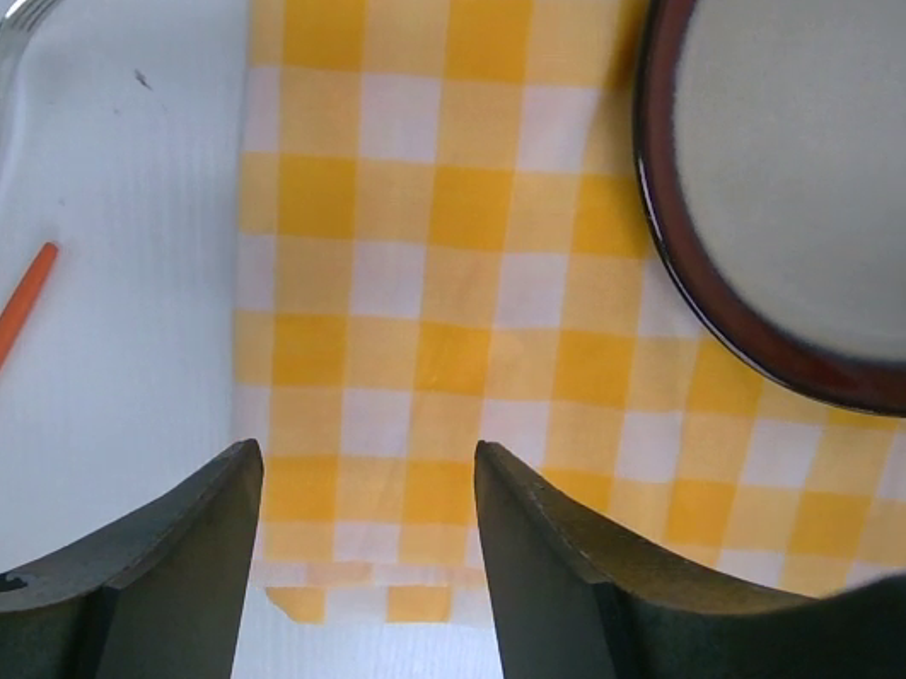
Input: What is the lateral distance, with direction, from the gripper tips to the metal fork (mm)?
Output: 111 millimetres left
Input: how much further does the gripper need to advance to be level with the red-rimmed plate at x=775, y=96
Answer in mm.
Output: 115 millimetres
Input: Approach-axis distance from fingertips to the metal fork, please. Answer in mm.
Output: 141 millimetres
Input: From the wrist camera, does the red-rimmed plate show up left or right of the gripper?
Output: Right
